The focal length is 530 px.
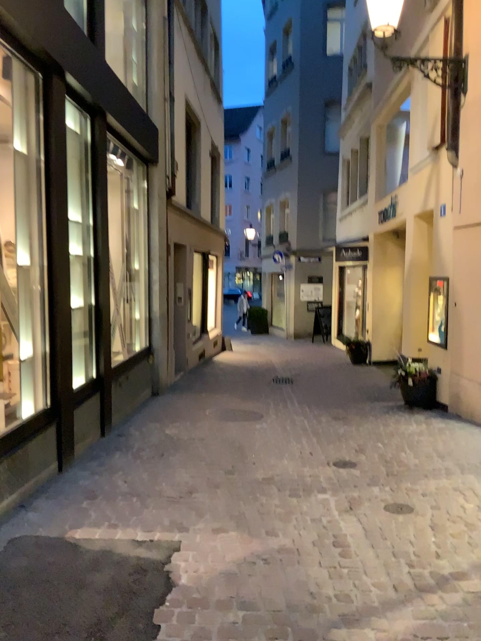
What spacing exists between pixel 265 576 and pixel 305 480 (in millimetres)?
1401

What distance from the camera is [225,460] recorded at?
14.3ft

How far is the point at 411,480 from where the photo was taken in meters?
3.97

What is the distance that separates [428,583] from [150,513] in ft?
5.41

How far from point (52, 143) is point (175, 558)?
2957mm

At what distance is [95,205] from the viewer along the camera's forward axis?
5.00 m

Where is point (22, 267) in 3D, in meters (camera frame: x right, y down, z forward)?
(-1.58, -0.33, 3.88)

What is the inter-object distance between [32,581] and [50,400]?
5.57 feet

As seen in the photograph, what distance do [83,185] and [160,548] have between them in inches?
125

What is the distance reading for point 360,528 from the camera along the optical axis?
3180mm

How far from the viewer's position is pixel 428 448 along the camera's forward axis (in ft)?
14.9

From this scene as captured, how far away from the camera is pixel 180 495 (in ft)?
11.8

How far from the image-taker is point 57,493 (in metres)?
3.58

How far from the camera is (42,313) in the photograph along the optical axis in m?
3.93

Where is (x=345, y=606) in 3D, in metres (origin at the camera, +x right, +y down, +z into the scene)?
(0.46, 1.27, 2.31)

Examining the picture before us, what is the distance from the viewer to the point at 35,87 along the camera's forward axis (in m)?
3.74

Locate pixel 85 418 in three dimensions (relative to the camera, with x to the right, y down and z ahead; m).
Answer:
(-1.40, 0.95, 4.80)
